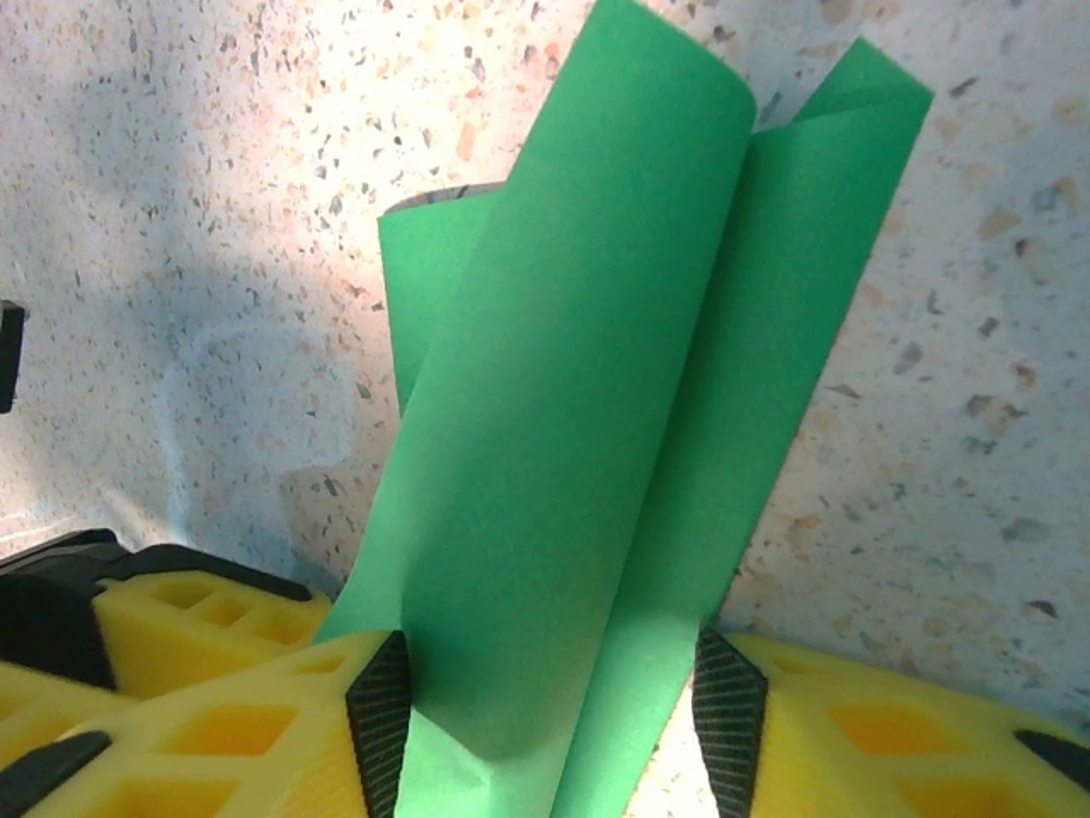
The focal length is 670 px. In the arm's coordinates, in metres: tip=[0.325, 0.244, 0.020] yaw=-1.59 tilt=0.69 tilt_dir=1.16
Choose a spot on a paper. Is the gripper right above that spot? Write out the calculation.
Paper: at (562, 476)
Where the gripper would land: (557, 663)
Offset right in the image: about 0.004 m
Offset up in the image: about 0.029 m
Image right, in the arm's axes = (cos(yaw), sin(yaw)) = (cos(-1.59), sin(-1.59)) = (-0.019, -1.000)
Image up, in the arm's axes = (-sin(yaw), cos(yaw)) = (1.000, -0.019)
Move = offset right * image right + offset up * image up = 0.004 * (-0.019, -1.000) + 0.029 * (1.000, -0.019) = (0.029, -0.005) m
Target = tip + move = (0.325, 0.244) + (0.029, -0.005) = (0.354, 0.239) m
Distance to move = sqrt(0.029^2 + (-0.005)^2) = 0.029 m
Lined up (within 0.02 m)? 0.029 >= 0.02, so no
